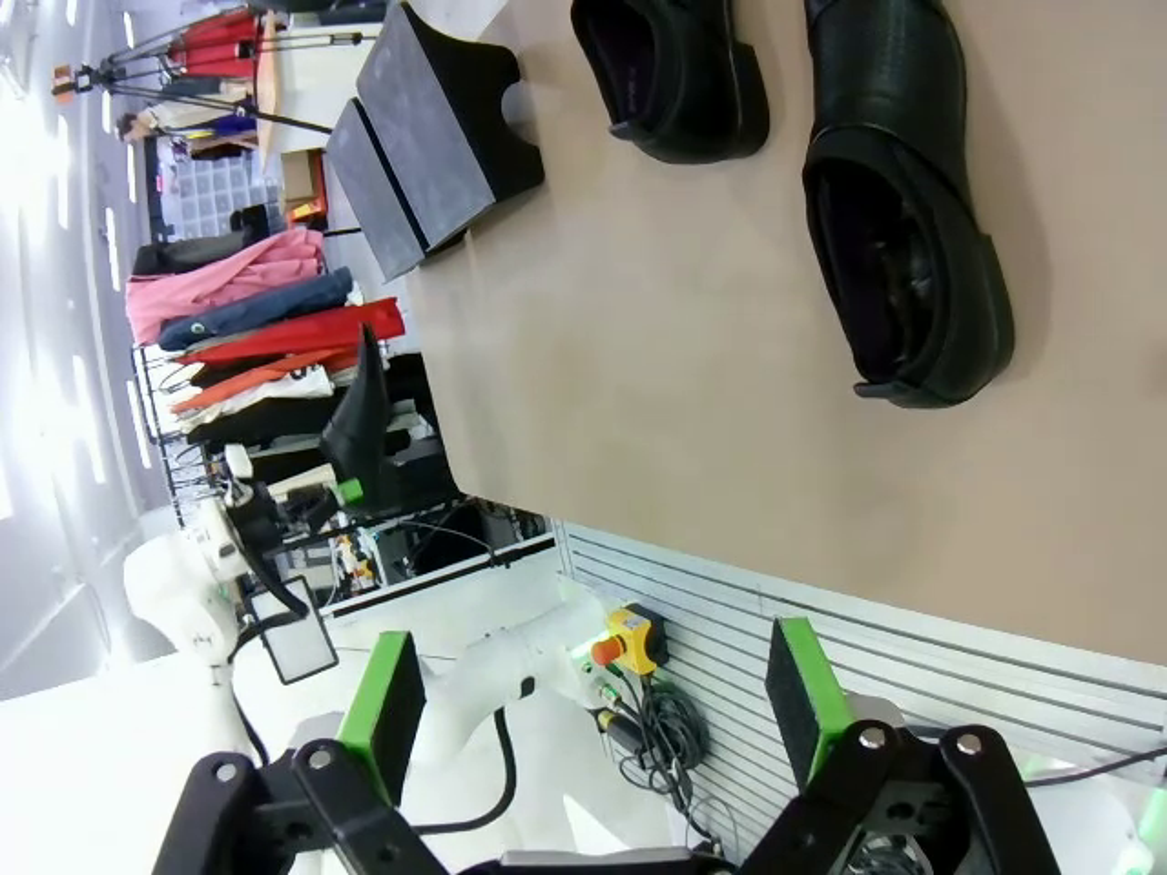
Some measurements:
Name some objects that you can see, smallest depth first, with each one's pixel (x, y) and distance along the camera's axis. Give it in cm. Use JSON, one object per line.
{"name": "black leather shoe", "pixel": [919, 294], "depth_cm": 29.8}
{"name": "black leather shoe", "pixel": [675, 81], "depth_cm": 33.9}
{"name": "pink shirt", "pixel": [292, 256], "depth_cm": 196.6}
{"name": "cardboard box", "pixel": [301, 185], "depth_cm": 531.3}

